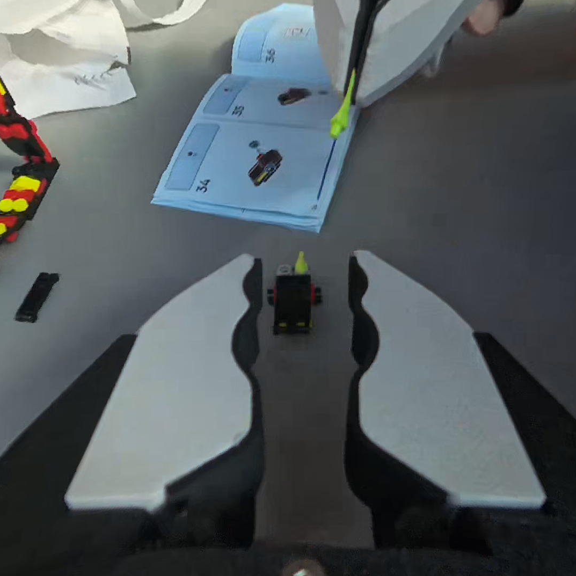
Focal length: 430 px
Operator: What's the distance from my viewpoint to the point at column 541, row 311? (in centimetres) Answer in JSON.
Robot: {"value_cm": 19.7}
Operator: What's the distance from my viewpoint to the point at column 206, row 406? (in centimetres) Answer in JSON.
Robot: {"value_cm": 7.7}
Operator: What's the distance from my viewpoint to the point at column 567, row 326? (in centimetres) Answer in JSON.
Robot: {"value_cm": 19.2}
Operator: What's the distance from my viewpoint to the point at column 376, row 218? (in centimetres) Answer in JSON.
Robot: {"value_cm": 23.8}
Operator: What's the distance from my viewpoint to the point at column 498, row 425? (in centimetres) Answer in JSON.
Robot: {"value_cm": 7.1}
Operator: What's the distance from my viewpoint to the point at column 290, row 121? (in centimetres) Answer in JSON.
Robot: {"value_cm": 27.3}
